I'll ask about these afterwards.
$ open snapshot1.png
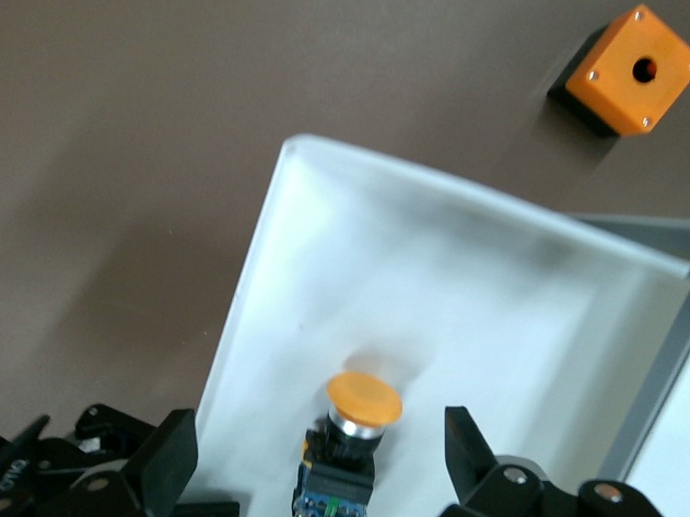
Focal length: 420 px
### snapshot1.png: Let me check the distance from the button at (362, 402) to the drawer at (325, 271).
6.6 centimetres

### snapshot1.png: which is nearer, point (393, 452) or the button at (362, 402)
the button at (362, 402)

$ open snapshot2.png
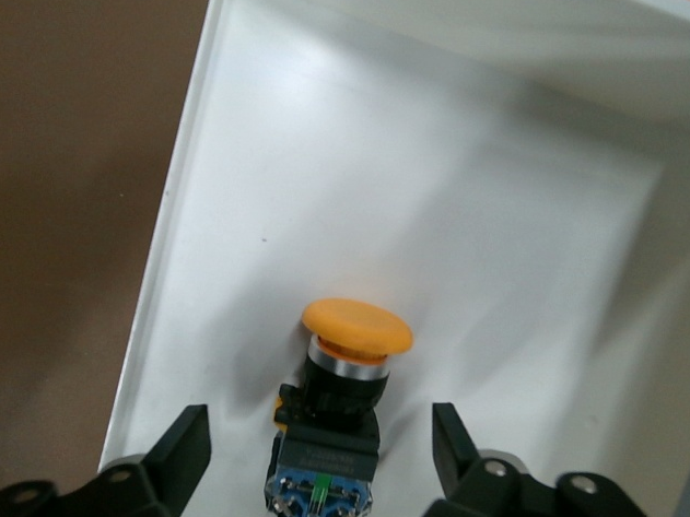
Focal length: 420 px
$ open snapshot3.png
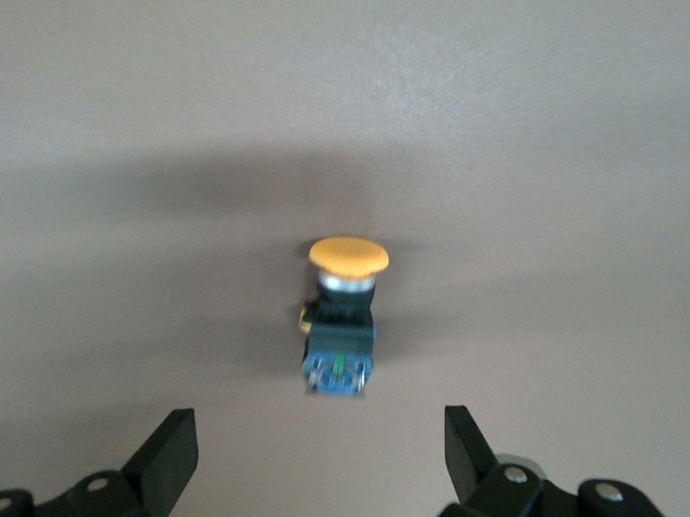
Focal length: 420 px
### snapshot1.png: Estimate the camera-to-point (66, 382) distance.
44.3 centimetres

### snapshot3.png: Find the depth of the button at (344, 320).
21.9 centimetres

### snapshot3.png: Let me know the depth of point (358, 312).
21.9 centimetres

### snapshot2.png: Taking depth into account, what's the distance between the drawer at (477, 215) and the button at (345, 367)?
7.7 centimetres

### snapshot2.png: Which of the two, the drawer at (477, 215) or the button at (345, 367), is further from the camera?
the drawer

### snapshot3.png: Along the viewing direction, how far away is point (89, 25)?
19.4 centimetres

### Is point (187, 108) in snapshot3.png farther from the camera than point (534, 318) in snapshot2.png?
yep

